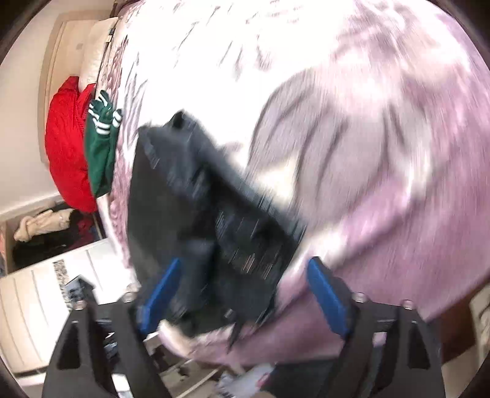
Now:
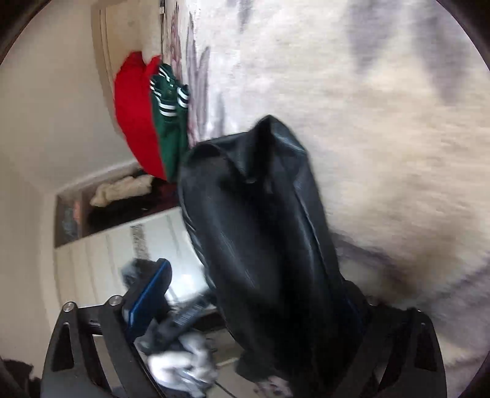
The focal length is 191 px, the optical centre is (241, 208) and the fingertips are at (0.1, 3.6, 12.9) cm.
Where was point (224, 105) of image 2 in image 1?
[152, 117]
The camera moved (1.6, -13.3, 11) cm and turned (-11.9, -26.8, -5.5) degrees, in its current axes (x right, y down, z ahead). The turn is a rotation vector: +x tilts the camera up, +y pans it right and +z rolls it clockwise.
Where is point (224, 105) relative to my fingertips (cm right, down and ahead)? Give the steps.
Same point in image 1: (152, 117)
Lens distortion: too large to triangulate
Estimated depth ≈ 21.7 cm
Right of the camera ≈ -2.3 cm
Down from the camera ≈ -13.2 cm
Offset = (right, down, depth) − fingertips = (-2.3, -13.2, 21.7) − (0.1, 3.6, 12.9) = (-2.4, -16.8, 8.8) cm
Between the fingers? no
